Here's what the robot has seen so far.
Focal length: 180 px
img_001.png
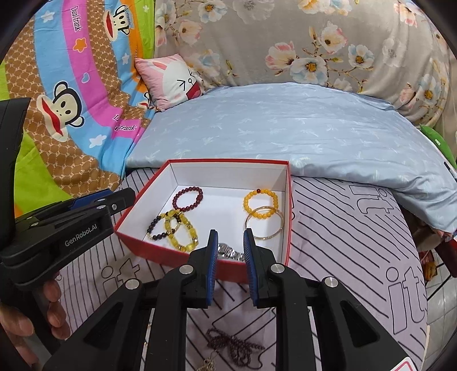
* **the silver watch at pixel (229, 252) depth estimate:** 23.7 cm.
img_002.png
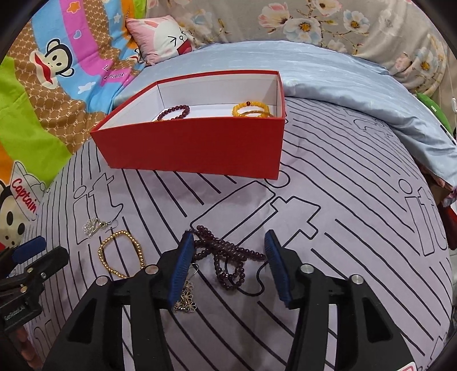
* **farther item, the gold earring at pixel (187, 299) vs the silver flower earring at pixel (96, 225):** The silver flower earring.
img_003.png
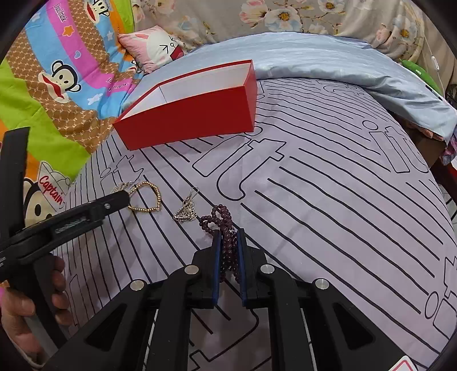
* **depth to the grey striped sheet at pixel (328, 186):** 14.9 cm.
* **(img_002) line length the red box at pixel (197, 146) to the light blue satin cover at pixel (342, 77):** 48.9 cm.
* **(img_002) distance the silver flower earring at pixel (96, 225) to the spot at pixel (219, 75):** 28.9 cm.
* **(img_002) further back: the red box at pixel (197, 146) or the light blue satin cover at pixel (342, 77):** The light blue satin cover.
